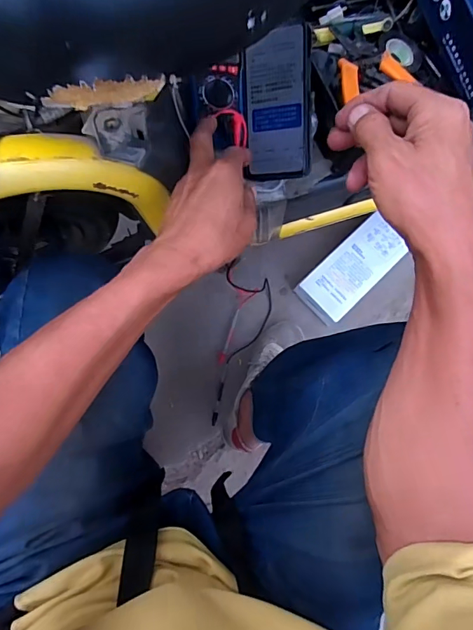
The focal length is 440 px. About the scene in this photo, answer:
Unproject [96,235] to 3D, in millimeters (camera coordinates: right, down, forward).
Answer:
(-229, -130, 718)

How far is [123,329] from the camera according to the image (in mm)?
331

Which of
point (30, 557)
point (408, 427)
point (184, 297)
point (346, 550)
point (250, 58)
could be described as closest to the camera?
point (408, 427)

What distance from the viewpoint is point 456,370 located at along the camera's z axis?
30.3 cm

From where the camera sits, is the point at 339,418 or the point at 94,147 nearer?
the point at 94,147

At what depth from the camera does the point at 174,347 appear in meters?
0.83

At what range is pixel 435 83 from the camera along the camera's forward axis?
536mm

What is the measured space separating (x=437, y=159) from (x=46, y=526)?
1.558ft

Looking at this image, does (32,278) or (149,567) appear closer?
(149,567)

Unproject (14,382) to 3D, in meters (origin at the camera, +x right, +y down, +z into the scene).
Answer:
(-0.147, 0.045, 0.291)

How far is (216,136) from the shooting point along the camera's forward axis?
0.50 m

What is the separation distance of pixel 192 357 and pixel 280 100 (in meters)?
0.49

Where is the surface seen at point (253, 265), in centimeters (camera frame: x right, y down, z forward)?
(3.5, -9.9, 87.4)

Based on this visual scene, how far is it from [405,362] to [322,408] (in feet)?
0.45

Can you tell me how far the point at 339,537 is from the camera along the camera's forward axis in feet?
1.33

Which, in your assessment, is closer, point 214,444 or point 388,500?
point 388,500

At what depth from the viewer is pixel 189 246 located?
0.35 metres

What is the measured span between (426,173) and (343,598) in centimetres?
35.8

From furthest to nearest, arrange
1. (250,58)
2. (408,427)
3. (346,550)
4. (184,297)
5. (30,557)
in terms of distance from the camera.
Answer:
(184,297) → (250,58) → (30,557) → (346,550) → (408,427)

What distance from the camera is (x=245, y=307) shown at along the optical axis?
876mm

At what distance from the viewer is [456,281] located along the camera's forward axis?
28.2cm

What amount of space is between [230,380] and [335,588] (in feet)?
1.59

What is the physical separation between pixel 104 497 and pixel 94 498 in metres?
0.01
